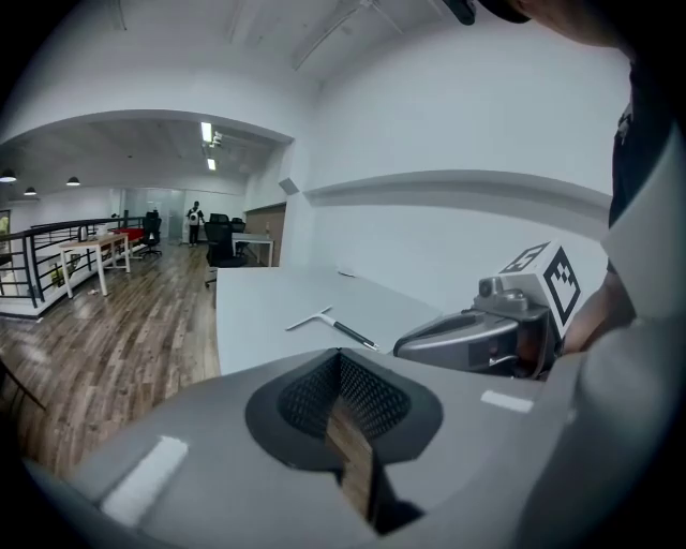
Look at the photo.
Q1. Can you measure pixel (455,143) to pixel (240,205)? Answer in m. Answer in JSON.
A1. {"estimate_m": 6.05}

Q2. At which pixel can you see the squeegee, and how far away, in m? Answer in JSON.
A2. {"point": [327, 321], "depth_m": 0.55}

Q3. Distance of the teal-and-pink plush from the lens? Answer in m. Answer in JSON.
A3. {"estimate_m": null}

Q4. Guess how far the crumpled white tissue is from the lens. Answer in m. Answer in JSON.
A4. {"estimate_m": null}

